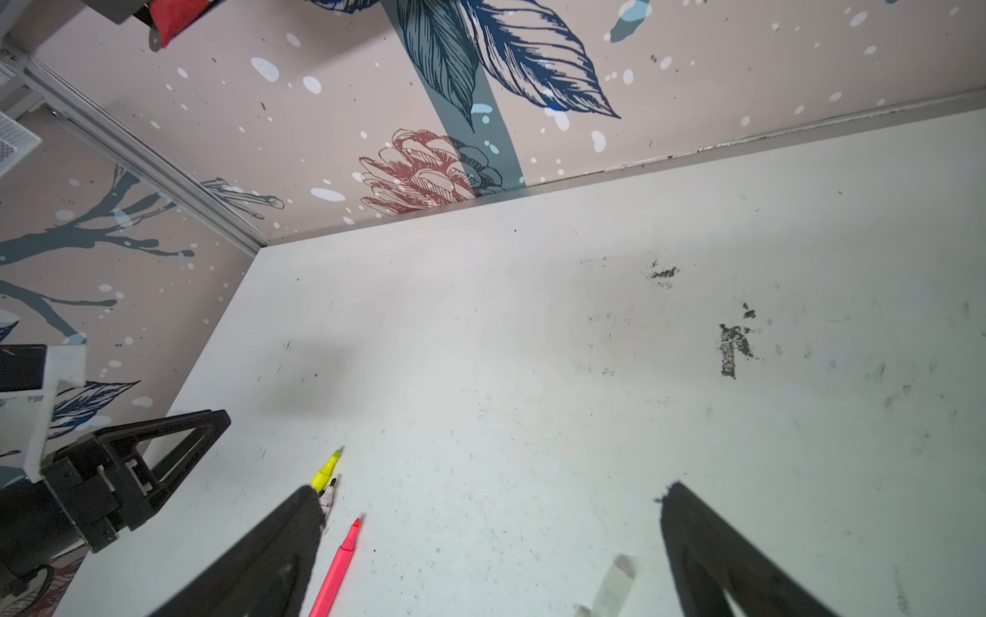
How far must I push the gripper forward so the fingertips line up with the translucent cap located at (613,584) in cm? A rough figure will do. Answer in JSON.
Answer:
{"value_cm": 8}
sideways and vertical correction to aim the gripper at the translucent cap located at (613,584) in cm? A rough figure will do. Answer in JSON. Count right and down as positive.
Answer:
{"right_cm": 9, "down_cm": 20}
